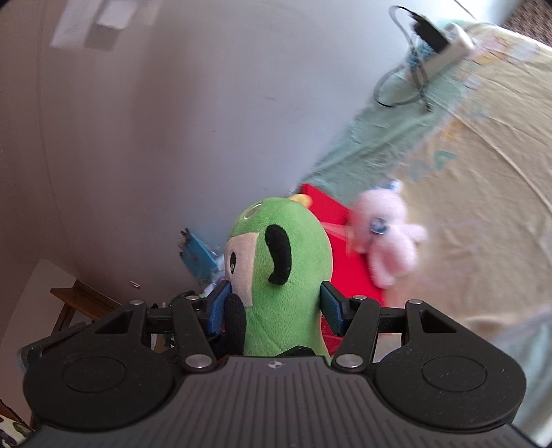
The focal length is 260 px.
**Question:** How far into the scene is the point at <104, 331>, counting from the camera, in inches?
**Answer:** roughly 2.5 inches

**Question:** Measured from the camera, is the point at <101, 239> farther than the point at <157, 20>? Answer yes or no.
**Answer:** yes

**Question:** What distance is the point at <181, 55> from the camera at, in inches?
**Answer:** roughly 22.3 inches

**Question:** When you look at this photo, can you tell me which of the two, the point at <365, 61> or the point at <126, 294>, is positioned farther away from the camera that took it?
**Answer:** the point at <126, 294>

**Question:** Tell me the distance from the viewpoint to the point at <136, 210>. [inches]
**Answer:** roughly 42.5 inches

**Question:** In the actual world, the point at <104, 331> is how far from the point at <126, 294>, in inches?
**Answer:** roughly 91.9 inches

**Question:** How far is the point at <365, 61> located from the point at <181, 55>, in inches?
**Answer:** roughly 19.4 inches

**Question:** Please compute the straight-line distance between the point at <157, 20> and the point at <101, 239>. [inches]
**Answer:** roughly 52.1 inches

